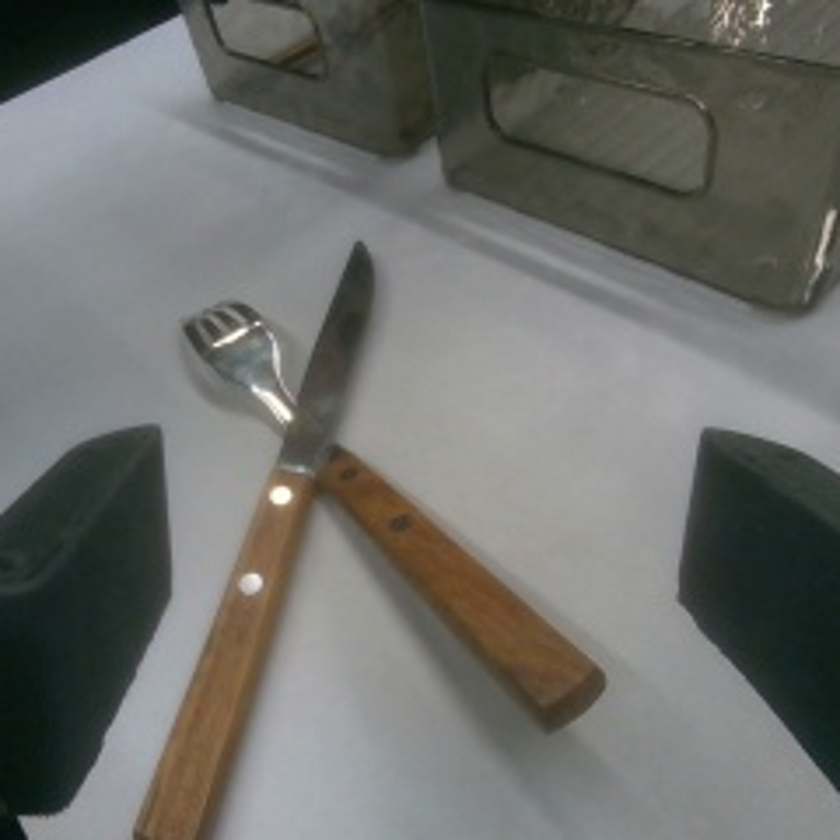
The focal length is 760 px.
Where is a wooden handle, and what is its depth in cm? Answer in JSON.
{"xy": [533, 659], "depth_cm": 14.9}
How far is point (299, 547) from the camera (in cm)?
20.9
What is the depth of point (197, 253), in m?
0.317
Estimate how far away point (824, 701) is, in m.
0.076
